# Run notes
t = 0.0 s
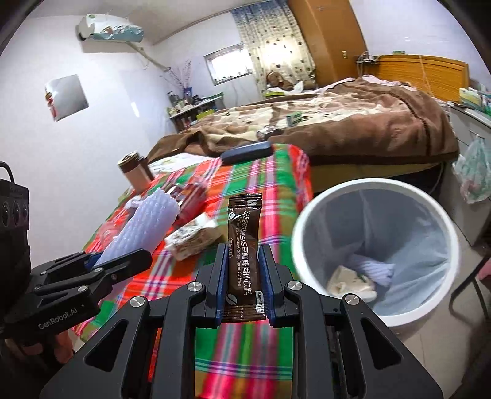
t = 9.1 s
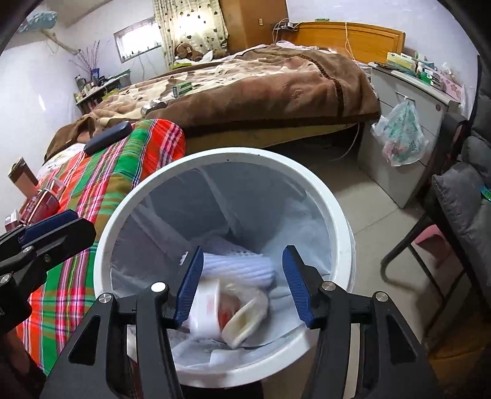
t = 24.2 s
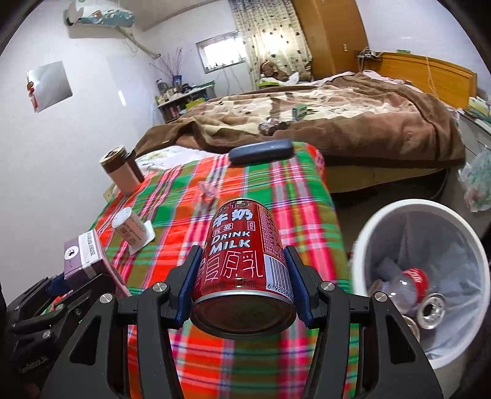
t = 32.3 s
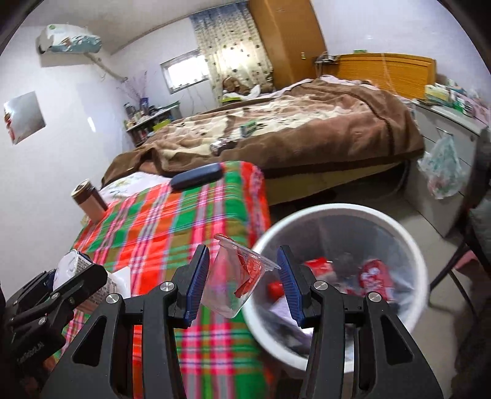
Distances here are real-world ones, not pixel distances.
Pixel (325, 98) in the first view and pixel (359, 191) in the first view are 131 cm apart.
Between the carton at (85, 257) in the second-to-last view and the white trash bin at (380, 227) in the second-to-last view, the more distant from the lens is the white trash bin.
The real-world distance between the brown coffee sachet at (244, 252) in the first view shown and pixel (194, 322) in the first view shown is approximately 6 cm.
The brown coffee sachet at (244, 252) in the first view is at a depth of 12 cm.
